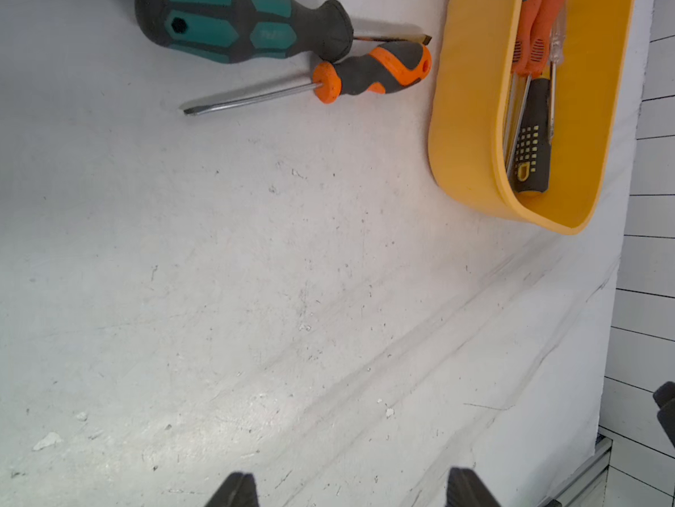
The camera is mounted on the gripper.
Which is horizontally closer to the right edge of the image, the orange-and-black handle @ (551, 0) or the teal-and-grey screwdriver @ (214, 19)? the orange-and-black handle
If this photo were rotated 90 degrees counterclockwise, would the teal-and-grey screwdriver @ (214, 19) be above or below the orange-and-black handle @ (551, 0)? below
Which would a tape measure from the camera show a bigger reading for, the orange-and-black handle @ (551, 0) or the teal-and-grey screwdriver @ (214, 19)? the orange-and-black handle
